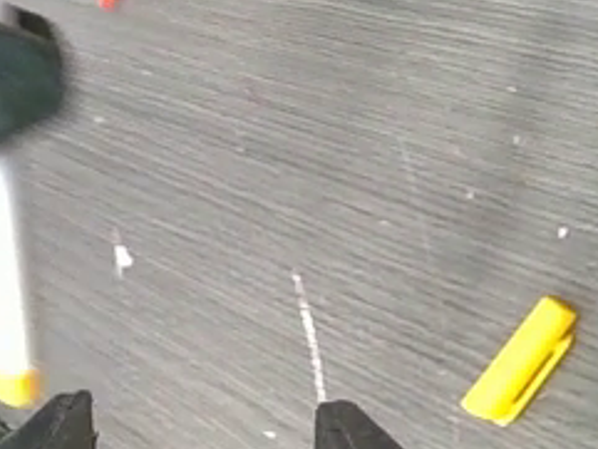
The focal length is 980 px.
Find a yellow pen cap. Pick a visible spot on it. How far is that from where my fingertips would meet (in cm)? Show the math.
Where the fingertips would meet: pixel (200, 418), depth ≈ 14.9 cm
Yellow pen cap: pixel (539, 341), depth ≈ 28.4 cm
Forward = object depth − fingertip depth = 28.4 − 14.9 = 13.5 cm
Right of the fingertips ≈ 9.7 cm
Down from the fingertips ≈ -0.6 cm
Distance = √(forward² + right² + down²) = √(13.5² + 9.7² + (-0.6)²) = 16.6 cm
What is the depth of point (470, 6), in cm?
32.5
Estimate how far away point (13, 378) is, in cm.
18.2
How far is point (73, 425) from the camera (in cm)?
12.8
